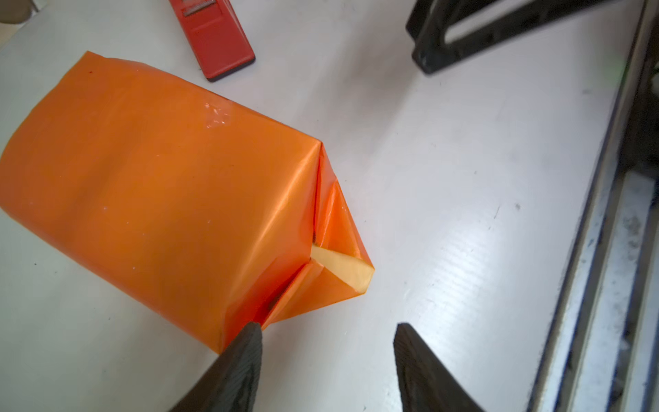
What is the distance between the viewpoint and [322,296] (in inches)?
7.84

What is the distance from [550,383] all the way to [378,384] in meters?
0.129

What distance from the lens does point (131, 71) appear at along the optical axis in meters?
0.170

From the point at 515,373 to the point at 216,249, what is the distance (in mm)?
234

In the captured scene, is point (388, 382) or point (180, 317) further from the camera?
point (388, 382)

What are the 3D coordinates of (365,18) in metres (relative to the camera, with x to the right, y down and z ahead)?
(0.045, -0.218, 0.285)

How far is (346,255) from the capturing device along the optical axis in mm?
206

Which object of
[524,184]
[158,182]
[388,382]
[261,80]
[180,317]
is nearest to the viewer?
[180,317]

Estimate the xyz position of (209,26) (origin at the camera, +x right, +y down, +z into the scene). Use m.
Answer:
(-0.116, -0.164, 0.223)

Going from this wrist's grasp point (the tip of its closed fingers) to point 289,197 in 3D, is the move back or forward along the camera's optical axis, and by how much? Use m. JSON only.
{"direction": "forward", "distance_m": 0.047}

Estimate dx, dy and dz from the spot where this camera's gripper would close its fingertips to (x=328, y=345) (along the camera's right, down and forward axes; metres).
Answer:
(0.001, 0.056, 0.095)

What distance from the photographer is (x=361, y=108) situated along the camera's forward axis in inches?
9.81

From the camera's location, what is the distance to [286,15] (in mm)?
293

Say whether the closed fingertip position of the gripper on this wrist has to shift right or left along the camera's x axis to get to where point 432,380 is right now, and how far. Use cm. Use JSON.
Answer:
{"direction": "right", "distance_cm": 3.0}

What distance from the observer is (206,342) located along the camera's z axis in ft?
0.400

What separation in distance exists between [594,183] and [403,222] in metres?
0.179

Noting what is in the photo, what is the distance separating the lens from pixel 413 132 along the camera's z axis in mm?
237

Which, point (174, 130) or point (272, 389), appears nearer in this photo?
point (174, 130)

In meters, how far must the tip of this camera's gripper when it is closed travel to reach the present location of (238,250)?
0.068

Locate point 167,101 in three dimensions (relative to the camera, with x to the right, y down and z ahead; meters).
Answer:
(-0.114, -0.069, 0.163)

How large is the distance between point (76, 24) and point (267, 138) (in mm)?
398

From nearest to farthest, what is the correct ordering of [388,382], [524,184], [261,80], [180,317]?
[180,317] < [388,382] < [524,184] < [261,80]

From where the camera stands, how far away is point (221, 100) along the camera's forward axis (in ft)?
0.530

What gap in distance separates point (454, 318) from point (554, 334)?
0.248 feet

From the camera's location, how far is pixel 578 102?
0.235 meters

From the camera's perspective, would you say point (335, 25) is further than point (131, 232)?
Yes

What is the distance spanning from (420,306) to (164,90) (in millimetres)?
253
